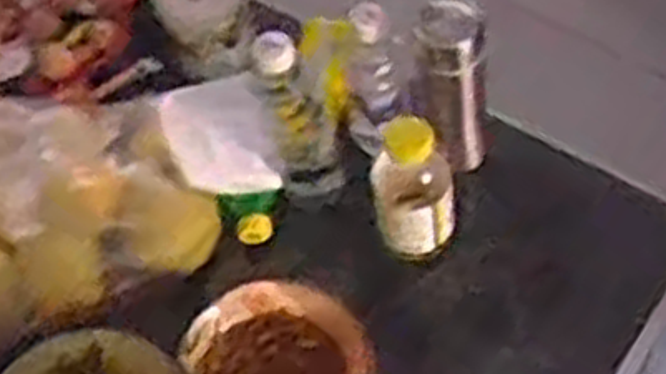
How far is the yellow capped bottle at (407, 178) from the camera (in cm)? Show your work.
Edges: (400, 115), (423, 258)
Physical size ~ 12.7 cm
Size in the image = sqrt((423 - 400)**2 + (258 - 115)**2) = 145 px
Focal length ~ 1200 px
Depth = focal length * physical size / size in the image = 1200 * 12.7 / 145 = 105.1 cm
